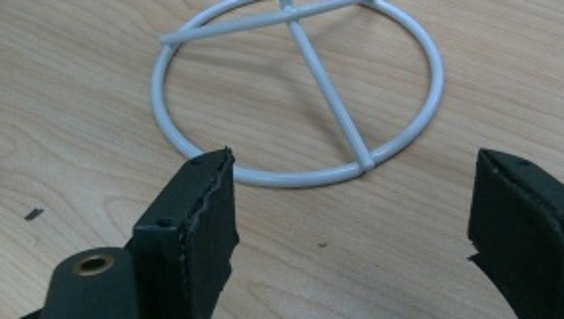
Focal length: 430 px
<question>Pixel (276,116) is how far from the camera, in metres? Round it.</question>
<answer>0.19 metres</answer>
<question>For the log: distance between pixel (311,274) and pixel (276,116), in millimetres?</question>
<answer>74 millimetres</answer>
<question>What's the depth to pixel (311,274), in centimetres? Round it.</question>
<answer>15 centimetres</answer>
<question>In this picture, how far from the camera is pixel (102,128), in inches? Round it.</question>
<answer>8 inches</answer>
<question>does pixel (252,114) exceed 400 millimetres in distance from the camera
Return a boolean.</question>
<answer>false</answer>
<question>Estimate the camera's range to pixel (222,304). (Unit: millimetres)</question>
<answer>142 millimetres</answer>
